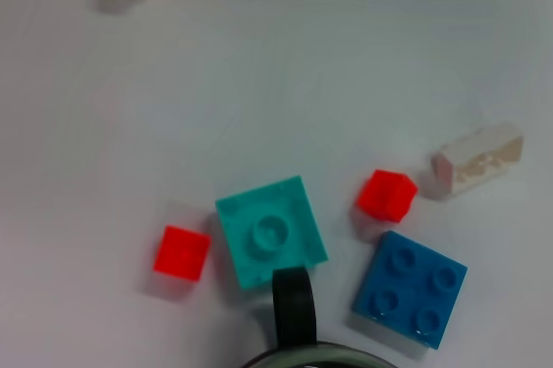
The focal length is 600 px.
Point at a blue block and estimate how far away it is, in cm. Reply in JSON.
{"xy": [410, 288], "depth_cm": 20.8}
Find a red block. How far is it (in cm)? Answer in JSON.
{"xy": [183, 250], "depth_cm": 19.9}
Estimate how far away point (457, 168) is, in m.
0.216
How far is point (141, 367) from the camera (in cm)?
19.9
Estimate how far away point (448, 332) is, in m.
0.216
